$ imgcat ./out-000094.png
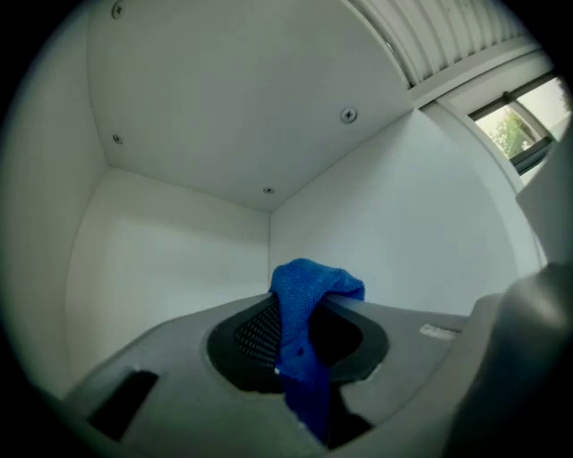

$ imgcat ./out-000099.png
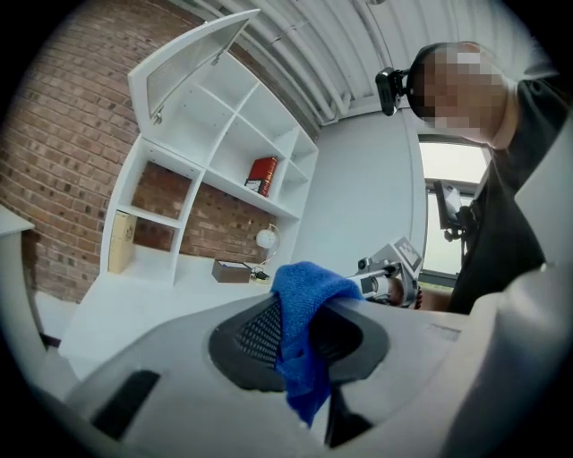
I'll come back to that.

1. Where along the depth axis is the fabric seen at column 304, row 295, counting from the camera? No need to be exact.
0.09 m.
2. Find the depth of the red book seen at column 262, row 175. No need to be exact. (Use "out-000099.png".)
0.78 m.
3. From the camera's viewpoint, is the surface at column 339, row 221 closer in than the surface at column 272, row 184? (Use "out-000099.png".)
No.
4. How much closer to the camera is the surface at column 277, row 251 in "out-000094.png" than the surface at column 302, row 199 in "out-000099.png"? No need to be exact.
0.84 m.
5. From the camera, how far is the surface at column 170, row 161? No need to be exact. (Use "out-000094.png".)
0.12 m.
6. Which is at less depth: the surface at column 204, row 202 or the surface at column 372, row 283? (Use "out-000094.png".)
The surface at column 372, row 283.
